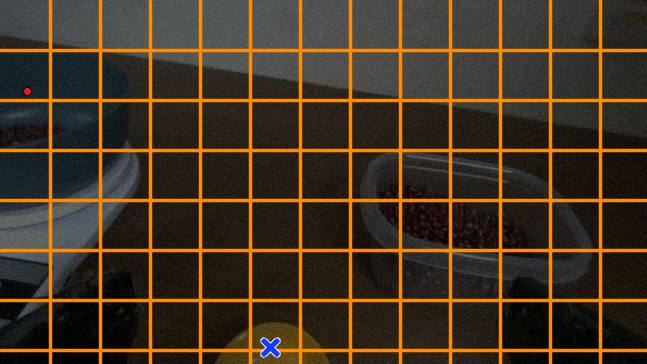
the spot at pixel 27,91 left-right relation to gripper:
left
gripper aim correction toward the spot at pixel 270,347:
1.2 inches to the left, 4.9 inches down
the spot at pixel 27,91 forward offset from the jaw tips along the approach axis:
10.6 inches
